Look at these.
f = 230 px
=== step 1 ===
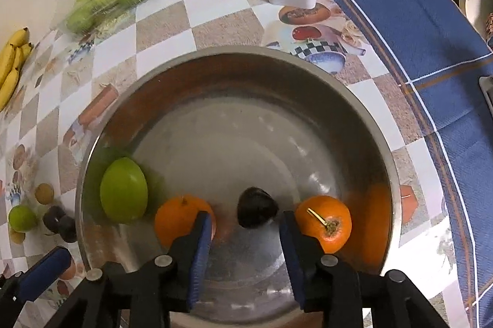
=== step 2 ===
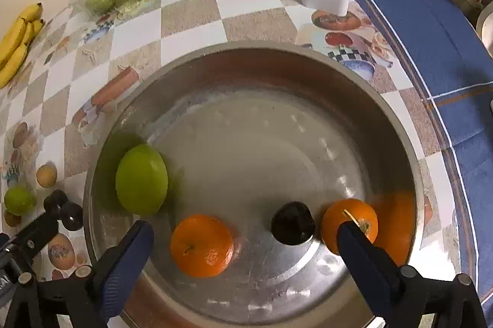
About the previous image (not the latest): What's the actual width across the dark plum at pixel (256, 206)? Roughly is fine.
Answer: Looks like 29 mm.
